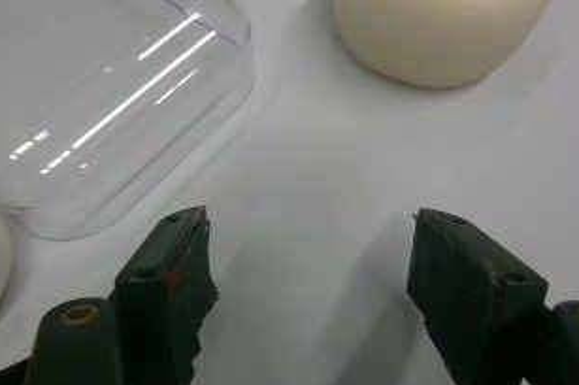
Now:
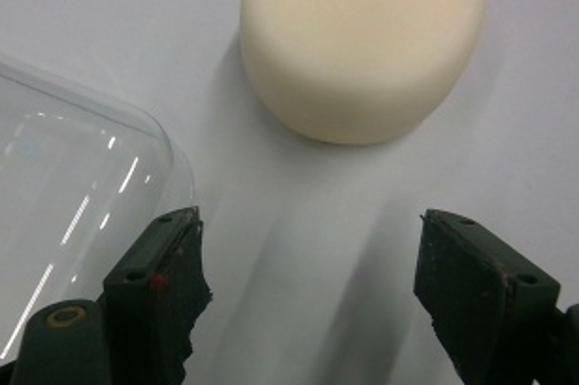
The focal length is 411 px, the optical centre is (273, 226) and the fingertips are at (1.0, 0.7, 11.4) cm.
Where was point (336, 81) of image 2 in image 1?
out of view
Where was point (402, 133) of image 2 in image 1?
[471, 81]
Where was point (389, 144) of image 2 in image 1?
[455, 91]
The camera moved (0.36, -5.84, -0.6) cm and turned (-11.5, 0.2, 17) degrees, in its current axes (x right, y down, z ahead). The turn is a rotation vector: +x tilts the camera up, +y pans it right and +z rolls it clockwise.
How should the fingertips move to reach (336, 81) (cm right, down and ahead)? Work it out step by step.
Match in image 1: out of view, so can't triangulate
Depth by eye ~ 9.8 cm
Right of the camera = (x - centre x) * depth / focal length = (336 - 273) * 9.8 / 411 = 1.5 cm
Down from the camera = (y - centre y) * depth / focal length = (81 - 226) * 9.8 / 411 = -3.5 cm
From the fingertips = (right, down, depth) - fingertips = (1.5, -3.5, 9.8) - (1.0, 0.7, 11.4) = (0.5, -4.2, -1.6) cm
Between the fingers? no
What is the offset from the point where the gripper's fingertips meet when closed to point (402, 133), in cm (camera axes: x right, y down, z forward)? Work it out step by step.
Match in image 1: (471, 81)
Lens distortion: small
Corrected for the turn = (471, 81) rotated by (11.5, -0.2, -17) degrees = (422, -79)
Shift in y = -79 - 133 = -212 px
Pixels from centre = -79 - 226 = -305 px
Depth = (focal length * move down - pixels from centre * move ahead) / shift = (411 * (-5.84) - (-305) * (-0.6)) / (-212) = (-2400.24 - 183) / (-212) = -2583.24 / (-212) = 12.2 cm
Right of the camera = (x - centre x) * depth / focal length = (402 - 273) * 12.2 / 411 = 3.8 cm
Down from the camera = (y - centre y) * depth / focal length = (133 - 226) * 12.2 / 411 = -2.8 cm
From the fingertips = (right, down, depth) - fingertips = (3.8, -2.8, 12.2) - (1.0, 0.7, 11.4) = (2.8, -3.5, 0.8) cm
Between the fingers? no
